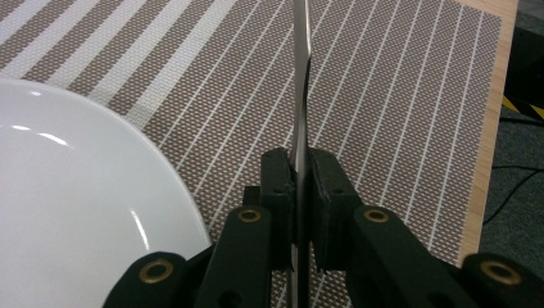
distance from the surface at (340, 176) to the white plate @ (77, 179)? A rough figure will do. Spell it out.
Ten centimetres.

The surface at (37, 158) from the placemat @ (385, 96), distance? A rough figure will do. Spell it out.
Sixteen centimetres.

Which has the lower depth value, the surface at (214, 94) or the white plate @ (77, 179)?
The white plate @ (77, 179).

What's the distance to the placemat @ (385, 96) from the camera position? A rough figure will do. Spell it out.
Fifteen centimetres.

